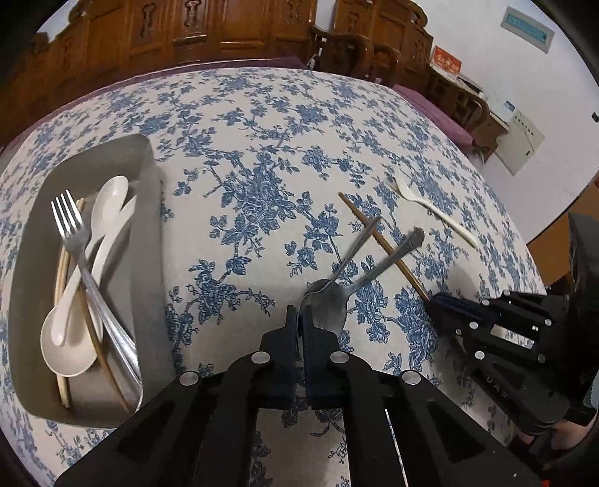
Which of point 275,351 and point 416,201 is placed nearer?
point 275,351

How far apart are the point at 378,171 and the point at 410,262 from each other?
0.12 metres

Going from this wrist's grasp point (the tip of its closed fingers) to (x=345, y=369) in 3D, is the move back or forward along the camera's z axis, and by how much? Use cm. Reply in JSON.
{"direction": "back", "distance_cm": 6.0}

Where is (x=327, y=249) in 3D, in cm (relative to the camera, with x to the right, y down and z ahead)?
(2.2, -0.4, 18.3)

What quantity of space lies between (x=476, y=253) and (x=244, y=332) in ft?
0.90

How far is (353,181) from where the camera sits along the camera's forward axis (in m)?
0.23

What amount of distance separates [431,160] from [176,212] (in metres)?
0.37

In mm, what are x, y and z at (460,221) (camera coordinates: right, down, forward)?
(214, -45, 249)

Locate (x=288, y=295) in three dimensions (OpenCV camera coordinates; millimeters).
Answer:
(-8, 28, 157)

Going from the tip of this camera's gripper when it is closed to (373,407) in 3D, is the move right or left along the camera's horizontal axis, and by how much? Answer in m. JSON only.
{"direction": "right", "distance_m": 0.021}

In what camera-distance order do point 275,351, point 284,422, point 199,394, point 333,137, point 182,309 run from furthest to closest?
point 333,137 > point 182,309 > point 284,422 > point 275,351 > point 199,394

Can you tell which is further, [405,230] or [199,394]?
[405,230]

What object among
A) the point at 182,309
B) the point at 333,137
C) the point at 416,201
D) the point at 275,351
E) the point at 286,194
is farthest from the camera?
the point at 333,137

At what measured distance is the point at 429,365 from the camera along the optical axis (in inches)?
5.82

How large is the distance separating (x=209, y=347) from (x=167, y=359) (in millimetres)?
29

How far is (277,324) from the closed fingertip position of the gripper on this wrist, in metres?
0.02

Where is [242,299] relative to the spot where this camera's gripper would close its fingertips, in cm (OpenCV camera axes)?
(-3.8, -0.5, 1.9)

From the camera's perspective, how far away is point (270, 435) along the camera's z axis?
0.11 metres

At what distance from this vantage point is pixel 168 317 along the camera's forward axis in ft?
0.43

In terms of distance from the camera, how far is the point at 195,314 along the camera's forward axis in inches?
5.41

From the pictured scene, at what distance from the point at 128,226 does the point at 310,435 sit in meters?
0.21

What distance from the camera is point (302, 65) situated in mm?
776

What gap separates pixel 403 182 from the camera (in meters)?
0.24

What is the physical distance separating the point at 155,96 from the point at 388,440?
19.53 inches

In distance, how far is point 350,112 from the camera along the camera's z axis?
1.100ft

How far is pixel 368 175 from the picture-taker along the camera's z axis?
0.804ft

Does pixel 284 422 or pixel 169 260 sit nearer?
pixel 284 422
